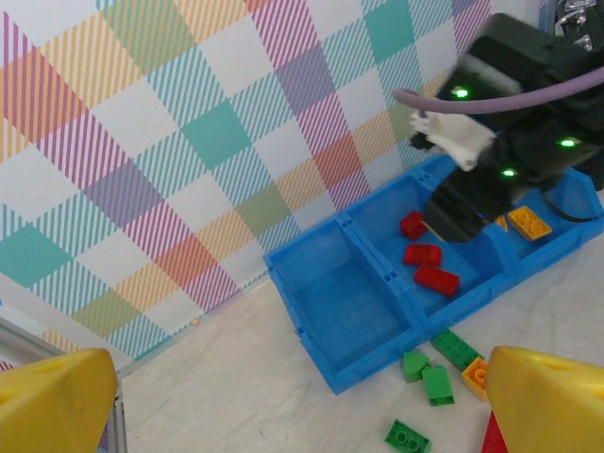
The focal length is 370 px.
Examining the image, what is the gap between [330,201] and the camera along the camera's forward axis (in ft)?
2.548

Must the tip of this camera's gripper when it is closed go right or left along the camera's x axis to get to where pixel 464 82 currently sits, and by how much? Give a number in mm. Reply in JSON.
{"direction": "right", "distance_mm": 125}

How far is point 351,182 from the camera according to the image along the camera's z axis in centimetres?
77.5

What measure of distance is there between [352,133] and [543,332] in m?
0.451

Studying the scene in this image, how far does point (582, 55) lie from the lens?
26.1 cm

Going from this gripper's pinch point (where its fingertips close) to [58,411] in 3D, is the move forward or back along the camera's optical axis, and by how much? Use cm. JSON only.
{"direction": "back", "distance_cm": 2.0}

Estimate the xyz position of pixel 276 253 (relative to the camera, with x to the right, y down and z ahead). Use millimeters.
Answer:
(-34, 44, 643)

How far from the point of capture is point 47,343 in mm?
660

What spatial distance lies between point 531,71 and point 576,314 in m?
0.402

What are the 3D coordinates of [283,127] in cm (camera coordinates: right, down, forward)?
(-2.3, -17.4, 64.7)

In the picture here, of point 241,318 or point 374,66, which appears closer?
point 374,66

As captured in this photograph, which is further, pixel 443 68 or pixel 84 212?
pixel 443 68

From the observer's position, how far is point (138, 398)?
26.86 inches

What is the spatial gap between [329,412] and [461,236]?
1.071ft

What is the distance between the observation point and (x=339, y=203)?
0.790m

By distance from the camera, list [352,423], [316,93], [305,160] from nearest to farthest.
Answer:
[352,423], [316,93], [305,160]

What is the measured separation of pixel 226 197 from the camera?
66.8cm

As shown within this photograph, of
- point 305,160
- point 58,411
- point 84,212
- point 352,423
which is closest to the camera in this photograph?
point 58,411

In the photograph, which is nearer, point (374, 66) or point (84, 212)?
point (84, 212)

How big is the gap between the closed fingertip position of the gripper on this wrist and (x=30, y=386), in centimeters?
5.7

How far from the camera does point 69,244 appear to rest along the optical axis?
0.589 meters

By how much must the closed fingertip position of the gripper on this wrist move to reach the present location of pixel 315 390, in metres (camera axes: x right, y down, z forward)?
(0.028, 0.215, 0.475)

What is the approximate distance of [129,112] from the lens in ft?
1.736

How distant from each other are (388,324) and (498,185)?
321mm

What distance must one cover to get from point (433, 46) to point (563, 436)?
758mm

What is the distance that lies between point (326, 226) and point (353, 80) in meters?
0.263

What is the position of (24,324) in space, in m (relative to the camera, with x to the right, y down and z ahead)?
(-0.464, 0.164, 0.624)
